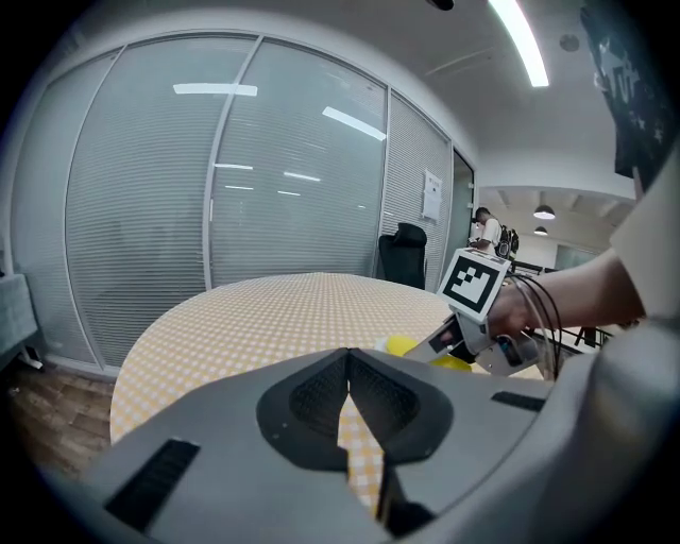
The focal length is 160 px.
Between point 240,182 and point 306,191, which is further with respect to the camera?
point 306,191

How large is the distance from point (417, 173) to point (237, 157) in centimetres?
136.2

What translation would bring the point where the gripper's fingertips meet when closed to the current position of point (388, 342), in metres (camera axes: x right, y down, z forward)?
(0.079, 0.081, 0.172)

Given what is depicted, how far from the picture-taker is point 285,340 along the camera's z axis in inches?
11.78

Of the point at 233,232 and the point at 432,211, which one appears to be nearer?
the point at 233,232

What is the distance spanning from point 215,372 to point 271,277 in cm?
56.5

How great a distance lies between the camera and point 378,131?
3.116 feet

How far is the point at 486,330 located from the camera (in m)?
0.138

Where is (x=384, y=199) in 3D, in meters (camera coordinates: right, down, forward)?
(0.305, -0.526, 1.095)

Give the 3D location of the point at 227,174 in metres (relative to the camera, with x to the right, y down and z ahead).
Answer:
(-0.561, -0.474, 0.620)

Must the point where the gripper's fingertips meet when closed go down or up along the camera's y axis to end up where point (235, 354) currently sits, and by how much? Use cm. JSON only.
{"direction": "down", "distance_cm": 9.4}

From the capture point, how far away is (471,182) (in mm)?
1915

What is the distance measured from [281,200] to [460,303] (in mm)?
881

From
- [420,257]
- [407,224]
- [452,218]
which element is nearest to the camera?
[407,224]

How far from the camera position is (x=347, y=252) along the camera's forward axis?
106.8 centimetres

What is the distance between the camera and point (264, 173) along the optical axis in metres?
0.705

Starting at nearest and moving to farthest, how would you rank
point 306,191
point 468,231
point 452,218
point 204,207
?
1. point 204,207
2. point 306,191
3. point 452,218
4. point 468,231

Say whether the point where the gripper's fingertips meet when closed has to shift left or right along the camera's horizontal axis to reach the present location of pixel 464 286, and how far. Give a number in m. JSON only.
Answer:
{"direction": "right", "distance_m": 0.135}

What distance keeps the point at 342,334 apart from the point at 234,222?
2.462 feet

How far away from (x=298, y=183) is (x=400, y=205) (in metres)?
0.812

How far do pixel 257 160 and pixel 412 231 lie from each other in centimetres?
107.1

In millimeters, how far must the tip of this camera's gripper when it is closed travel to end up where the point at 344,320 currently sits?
309

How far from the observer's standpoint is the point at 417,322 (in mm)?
416

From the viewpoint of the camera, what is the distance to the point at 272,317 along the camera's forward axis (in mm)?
382

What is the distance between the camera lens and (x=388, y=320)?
0.423 m

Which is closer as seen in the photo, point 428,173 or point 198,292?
point 198,292

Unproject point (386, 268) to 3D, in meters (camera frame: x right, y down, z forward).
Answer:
(0.295, -0.019, 1.055)
